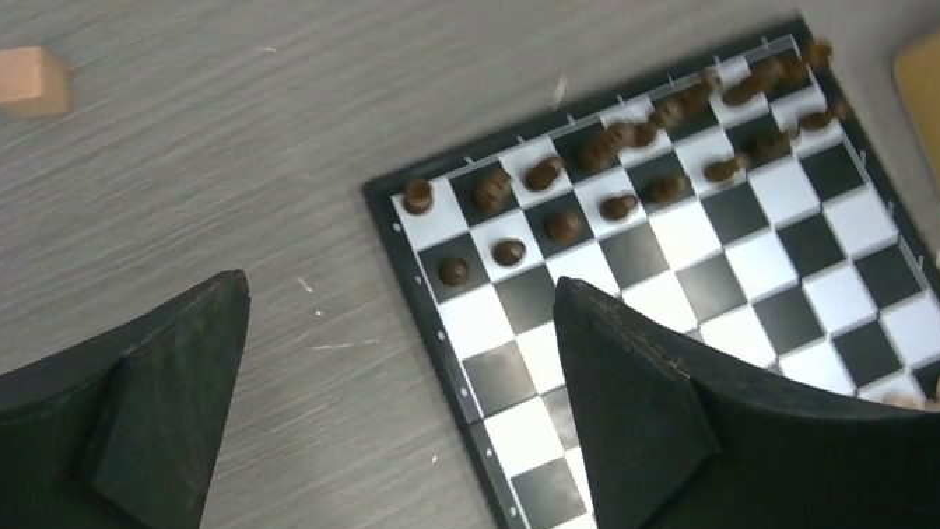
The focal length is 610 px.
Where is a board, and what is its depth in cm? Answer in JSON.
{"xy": [778, 265], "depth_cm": 33.2}
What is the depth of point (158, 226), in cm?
35.1
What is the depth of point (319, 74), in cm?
36.8
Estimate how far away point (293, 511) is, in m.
0.325
